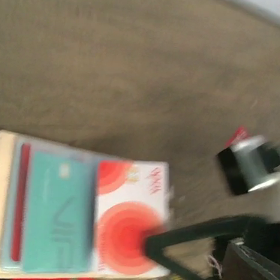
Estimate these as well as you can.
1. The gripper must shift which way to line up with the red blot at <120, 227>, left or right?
Right
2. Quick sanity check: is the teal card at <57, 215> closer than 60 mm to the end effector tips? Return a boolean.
False
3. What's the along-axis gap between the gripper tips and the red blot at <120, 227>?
0.106 m
